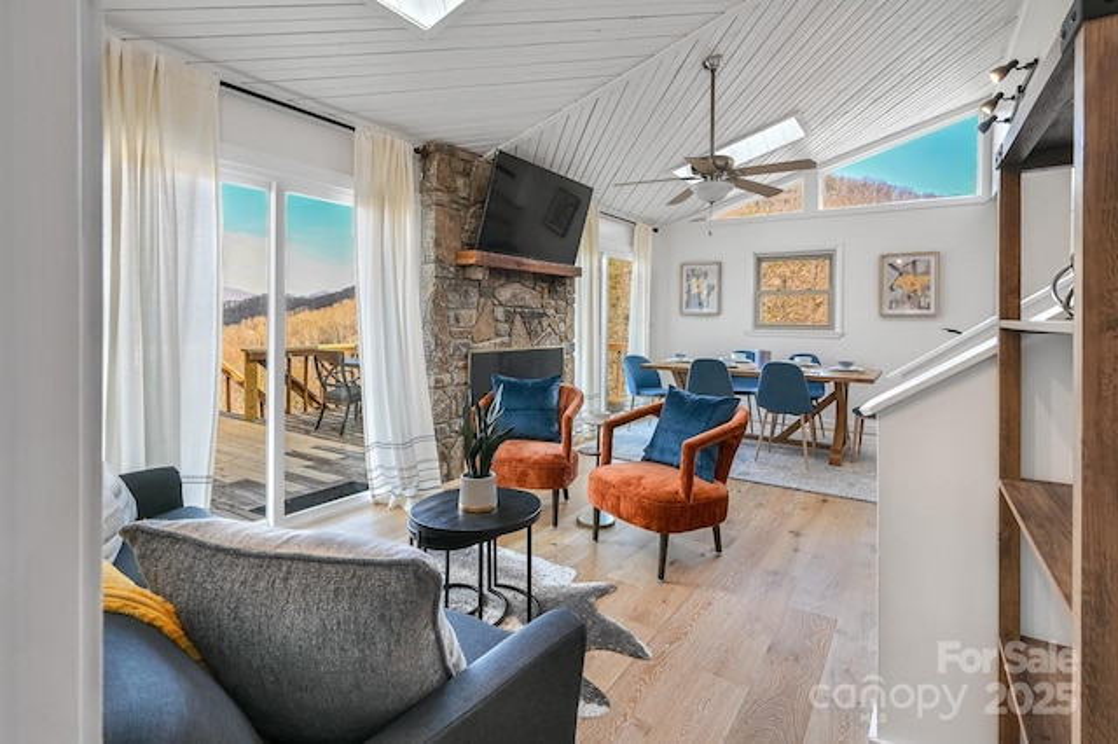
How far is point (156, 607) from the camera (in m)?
0.844
